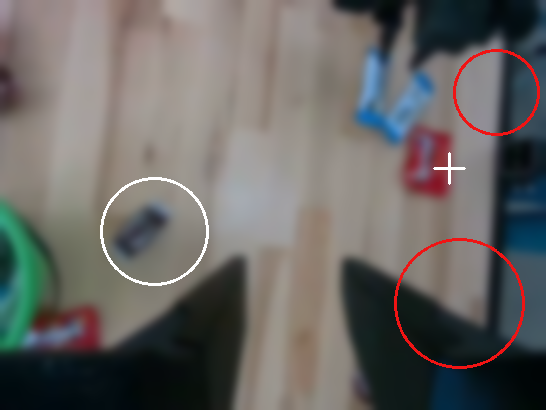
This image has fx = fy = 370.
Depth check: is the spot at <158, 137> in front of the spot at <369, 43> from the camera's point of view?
yes
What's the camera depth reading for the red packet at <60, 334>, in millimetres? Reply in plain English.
348 millimetres from the camera.
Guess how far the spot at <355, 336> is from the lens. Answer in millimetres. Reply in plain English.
94 millimetres.
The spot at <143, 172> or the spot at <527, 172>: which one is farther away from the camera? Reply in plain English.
The spot at <527, 172> lies farther out.
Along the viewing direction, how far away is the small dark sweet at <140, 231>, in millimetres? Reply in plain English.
About 366 millimetres.
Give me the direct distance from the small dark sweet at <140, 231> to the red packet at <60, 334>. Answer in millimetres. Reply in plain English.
That's roughly 124 millimetres.
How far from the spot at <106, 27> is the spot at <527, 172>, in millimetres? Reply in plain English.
About 515 millimetres, straight-line.
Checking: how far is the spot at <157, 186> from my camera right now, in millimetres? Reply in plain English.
388 millimetres or so.
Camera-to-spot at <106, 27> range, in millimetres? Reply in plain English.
I'd estimate 381 millimetres.
